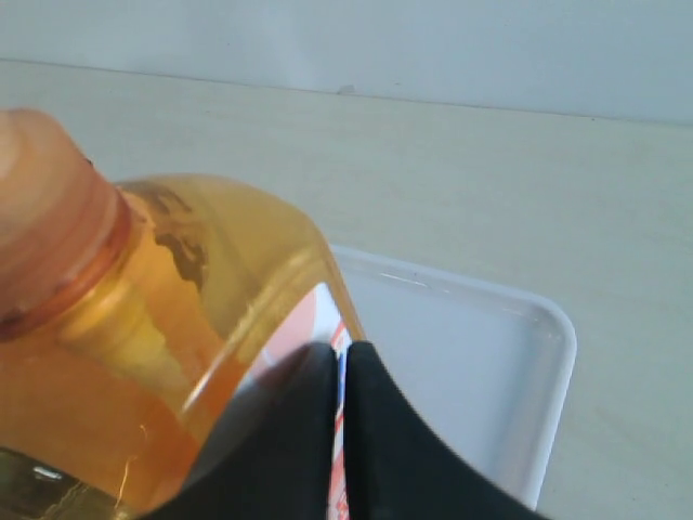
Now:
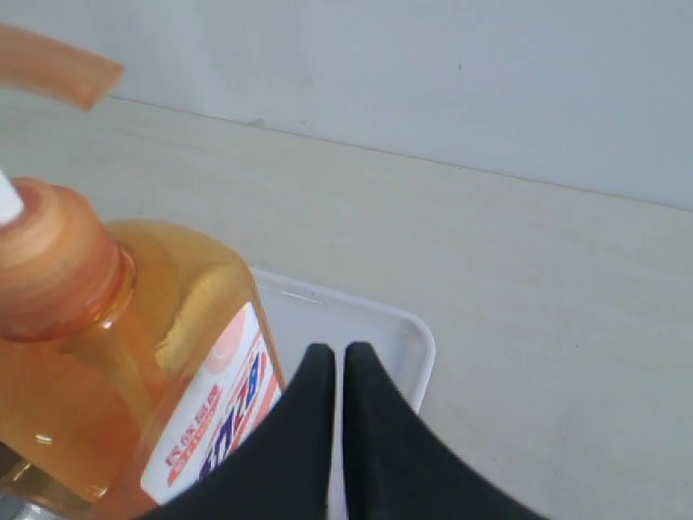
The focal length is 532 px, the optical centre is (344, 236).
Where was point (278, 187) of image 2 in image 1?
[371, 158]
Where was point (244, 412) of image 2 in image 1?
hidden
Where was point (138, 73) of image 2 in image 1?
[221, 51]
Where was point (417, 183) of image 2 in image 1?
[536, 140]
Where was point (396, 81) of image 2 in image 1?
[506, 17]
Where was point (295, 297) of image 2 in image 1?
[395, 279]
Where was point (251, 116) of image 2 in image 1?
[339, 84]
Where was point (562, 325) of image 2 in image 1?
out of view
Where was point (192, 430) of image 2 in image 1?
hidden
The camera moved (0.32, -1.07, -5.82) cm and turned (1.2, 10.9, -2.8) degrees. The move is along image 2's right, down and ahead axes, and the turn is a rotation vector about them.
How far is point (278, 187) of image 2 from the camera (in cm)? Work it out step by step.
In image 1: (371, 158)
Lens distortion: small
With the camera's turn undone = (371, 158) rotated by (-1.2, -10.9, 2.8) degrees = (273, 168)
Parallax in y = 168 - 187 = -19 px
Pixels from centre = 168 - 236 = -68 px
Depth = (focal length · move down - pixels from centre · move ahead) / parallax = (532 · (-1.07) - (-68) · (-5.82)) / (-19) = (-569.24 - 395.76) / (-19) = -965 / (-19) = 50.8 cm
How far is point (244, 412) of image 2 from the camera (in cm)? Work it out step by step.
In image 1: hidden, so can't triangulate
Depth ≈ 20.5 cm
